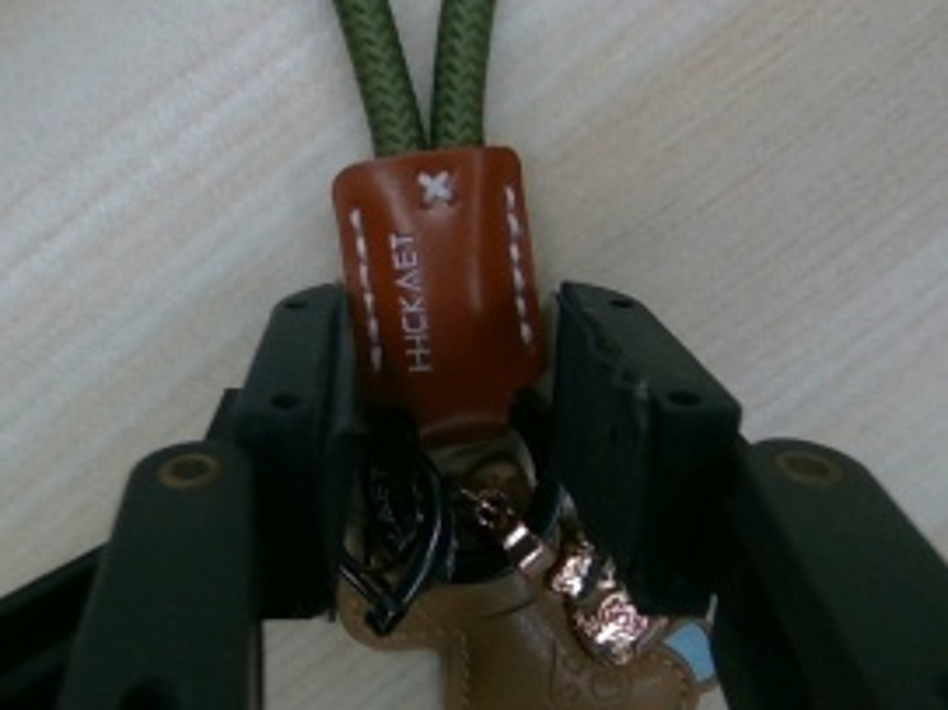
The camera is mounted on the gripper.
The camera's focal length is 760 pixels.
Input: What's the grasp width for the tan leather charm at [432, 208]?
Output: about 0.9 inches
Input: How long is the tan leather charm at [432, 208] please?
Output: about 1.5 inches
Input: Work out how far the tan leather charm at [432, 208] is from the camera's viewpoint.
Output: about 3.9 inches
